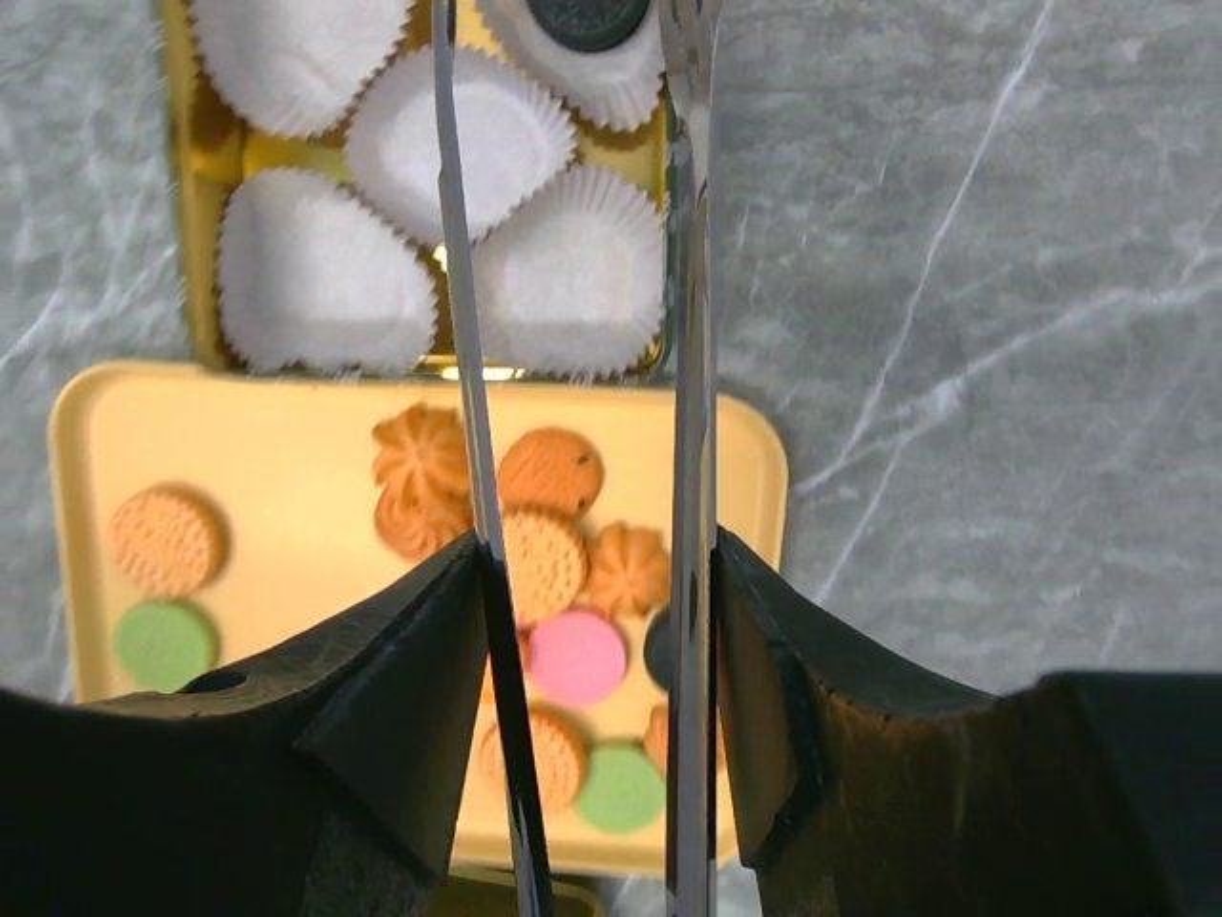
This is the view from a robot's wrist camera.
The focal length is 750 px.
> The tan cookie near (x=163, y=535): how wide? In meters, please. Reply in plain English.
Measured across, the tan cookie near (x=163, y=535) comes to 0.049 meters.
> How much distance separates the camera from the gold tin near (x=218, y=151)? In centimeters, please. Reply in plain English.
The gold tin near (x=218, y=151) sits 27.8 centimeters from the camera.
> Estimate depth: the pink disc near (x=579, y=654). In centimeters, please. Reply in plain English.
Relative to the camera, the pink disc near (x=579, y=654) sits at a depth of 32.3 centimeters.
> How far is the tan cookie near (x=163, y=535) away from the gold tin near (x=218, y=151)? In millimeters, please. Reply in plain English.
The estimated distance from the gold tin near (x=218, y=151) to the tan cookie near (x=163, y=535) is 160 millimeters.
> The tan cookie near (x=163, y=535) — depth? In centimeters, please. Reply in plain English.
The camera sees the tan cookie near (x=163, y=535) at a depth of 31.7 centimeters.
